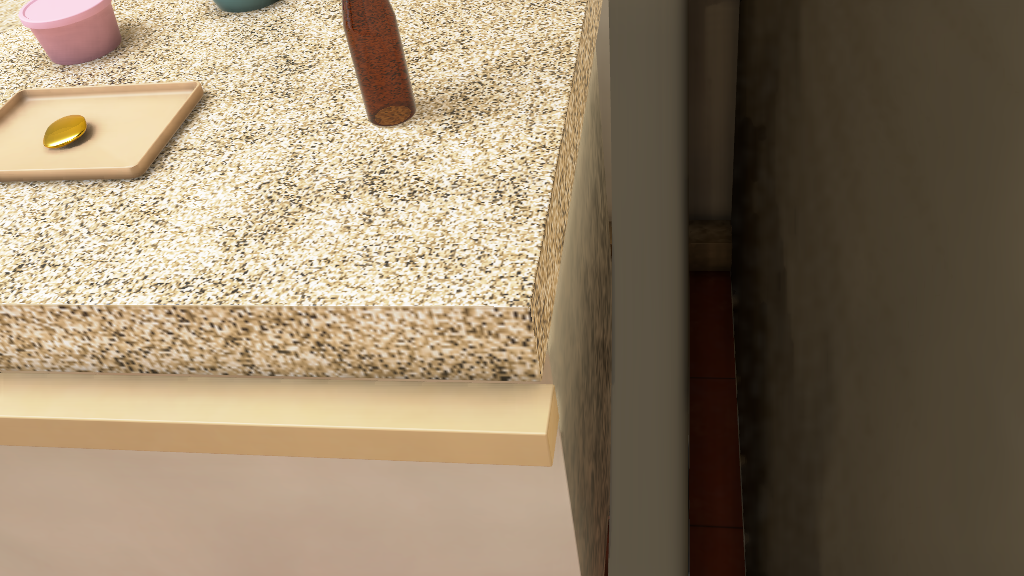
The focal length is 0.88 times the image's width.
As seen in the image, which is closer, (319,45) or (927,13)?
(927,13)

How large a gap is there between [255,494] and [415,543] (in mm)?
206

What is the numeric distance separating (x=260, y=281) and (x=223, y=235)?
80 millimetres

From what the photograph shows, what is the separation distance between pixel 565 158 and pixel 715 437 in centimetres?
94.2

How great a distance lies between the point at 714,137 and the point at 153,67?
114.4 centimetres

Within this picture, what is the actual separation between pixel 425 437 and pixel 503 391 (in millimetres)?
69

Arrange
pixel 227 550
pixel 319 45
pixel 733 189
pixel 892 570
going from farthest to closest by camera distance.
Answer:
pixel 733 189
pixel 227 550
pixel 319 45
pixel 892 570

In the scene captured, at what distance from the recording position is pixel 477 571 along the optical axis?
3.791ft

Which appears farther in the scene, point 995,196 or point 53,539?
point 53,539

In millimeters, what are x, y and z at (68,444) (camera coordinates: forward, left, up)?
(762, 373, -132)

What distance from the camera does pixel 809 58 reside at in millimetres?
680

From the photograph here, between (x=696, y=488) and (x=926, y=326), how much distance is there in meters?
1.263

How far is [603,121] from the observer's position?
183.9cm

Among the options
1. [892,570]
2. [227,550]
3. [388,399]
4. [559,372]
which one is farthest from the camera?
[227,550]

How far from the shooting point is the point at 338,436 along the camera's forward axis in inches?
27.53

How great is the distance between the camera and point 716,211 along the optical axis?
194.9cm

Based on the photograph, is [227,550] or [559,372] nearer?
[559,372]

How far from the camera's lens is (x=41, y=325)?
0.740m

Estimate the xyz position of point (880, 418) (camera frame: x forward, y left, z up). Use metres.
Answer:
(0.427, -0.174, -0.061)

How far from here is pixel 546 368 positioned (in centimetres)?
88.0

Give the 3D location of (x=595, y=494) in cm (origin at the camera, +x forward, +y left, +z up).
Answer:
(129.6, -11.9, -29.5)

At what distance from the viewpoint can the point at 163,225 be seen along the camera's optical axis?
0.785 meters

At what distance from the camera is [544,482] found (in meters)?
1.006
